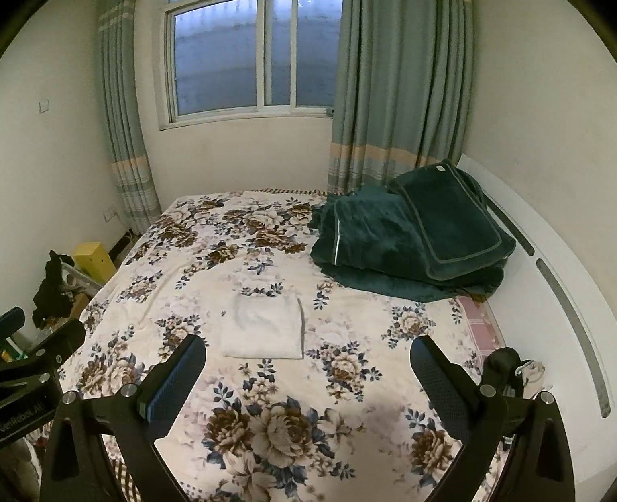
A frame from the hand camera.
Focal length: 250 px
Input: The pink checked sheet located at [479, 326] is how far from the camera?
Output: Its depth is about 78.4 cm.
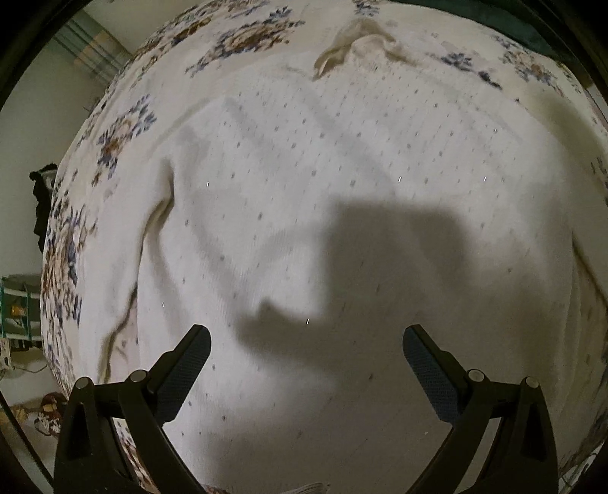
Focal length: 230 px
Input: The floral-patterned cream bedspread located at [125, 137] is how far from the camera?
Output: Its depth is about 29.5 cm.
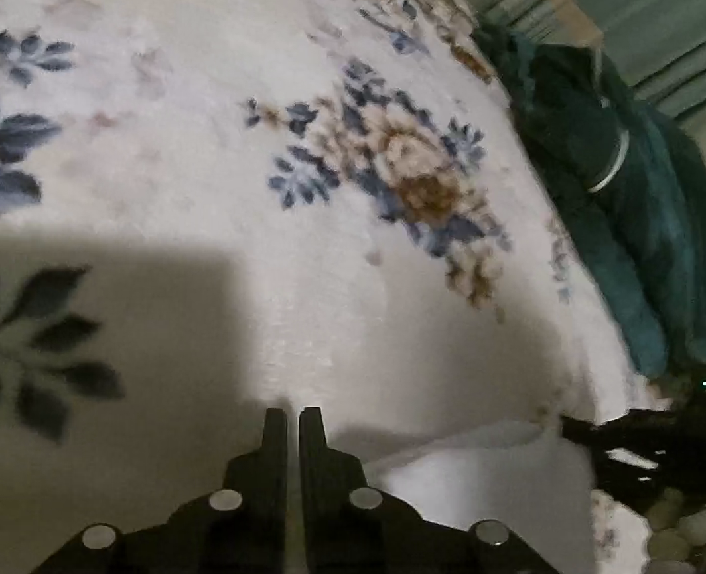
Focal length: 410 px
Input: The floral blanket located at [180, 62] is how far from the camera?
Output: Its depth is about 15.5 cm.
